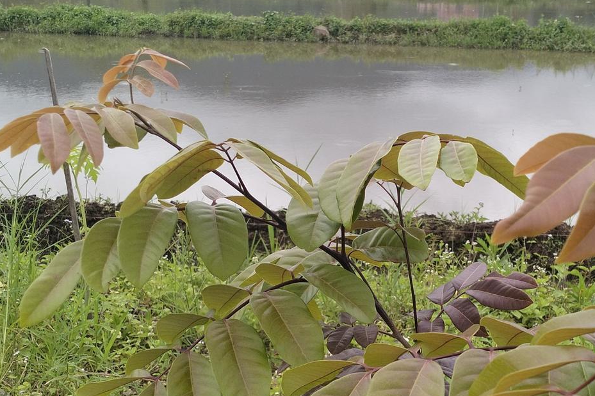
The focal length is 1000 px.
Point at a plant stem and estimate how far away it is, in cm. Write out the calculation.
Location: (66, 167)
Endpoints: (43, 46), (79, 239)
Size in pixels = sqrt((79 - 43)^2 + (239 - 46)^2) = 196 px
Real size: about 85.0 cm
Distance from the camera = focal length * real size / size in pixels = 1000 * 85.0 / 196 = 433.7 cm
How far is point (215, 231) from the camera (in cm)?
201.6
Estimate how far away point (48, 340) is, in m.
4.01
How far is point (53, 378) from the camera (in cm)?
384.2
